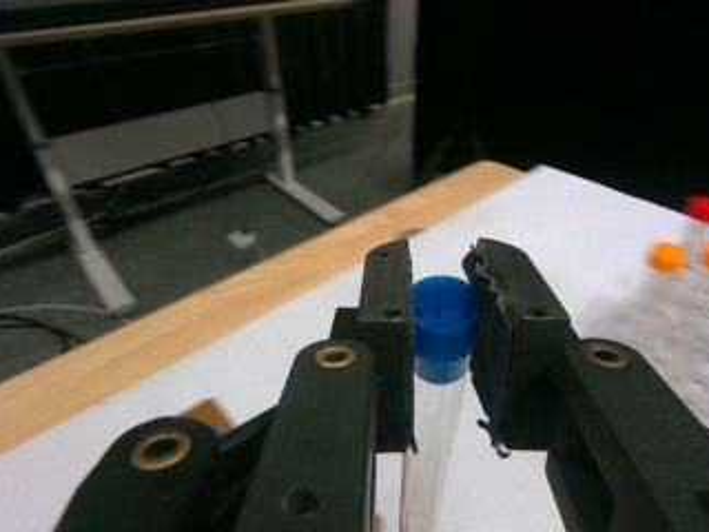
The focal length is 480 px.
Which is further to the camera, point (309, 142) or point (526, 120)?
point (309, 142)

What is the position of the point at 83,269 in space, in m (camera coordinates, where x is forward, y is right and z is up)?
(1.614, -0.864, -0.011)

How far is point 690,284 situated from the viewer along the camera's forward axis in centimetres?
33.8

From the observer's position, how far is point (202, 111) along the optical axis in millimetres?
1691

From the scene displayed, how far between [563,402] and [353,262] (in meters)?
0.47

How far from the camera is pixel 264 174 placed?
2.12 meters

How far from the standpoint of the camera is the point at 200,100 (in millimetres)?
1991

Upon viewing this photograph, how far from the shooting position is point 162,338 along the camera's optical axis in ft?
1.49

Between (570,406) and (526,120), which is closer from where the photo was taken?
(570,406)

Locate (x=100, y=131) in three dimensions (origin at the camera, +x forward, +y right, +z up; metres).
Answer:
(1.540, -0.773, 0.411)

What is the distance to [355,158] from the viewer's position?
2.20 m

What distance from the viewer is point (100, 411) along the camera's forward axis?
0.36m

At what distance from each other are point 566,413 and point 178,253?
168.9cm

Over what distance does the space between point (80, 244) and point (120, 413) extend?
140.7 cm

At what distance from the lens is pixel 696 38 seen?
806mm

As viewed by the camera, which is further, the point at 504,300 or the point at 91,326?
the point at 91,326

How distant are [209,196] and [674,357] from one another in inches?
74.62
